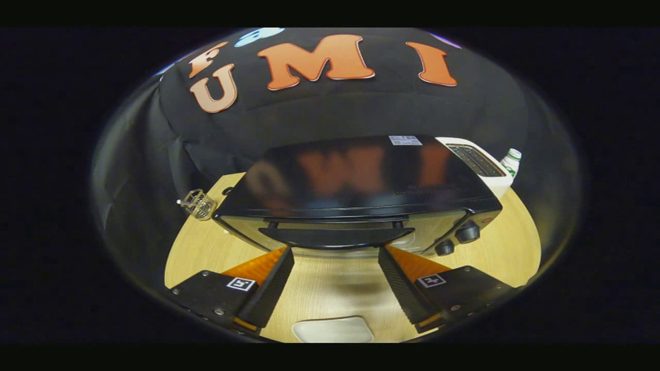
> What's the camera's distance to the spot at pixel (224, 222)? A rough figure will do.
8 in.
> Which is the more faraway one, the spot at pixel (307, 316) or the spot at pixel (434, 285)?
The spot at pixel (307, 316).
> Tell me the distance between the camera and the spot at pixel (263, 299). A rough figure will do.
3 in.
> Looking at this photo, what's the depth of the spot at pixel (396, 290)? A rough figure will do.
4 in.
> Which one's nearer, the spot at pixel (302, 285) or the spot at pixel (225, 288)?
The spot at pixel (225, 288).
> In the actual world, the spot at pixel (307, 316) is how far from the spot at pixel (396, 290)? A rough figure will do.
10 in.
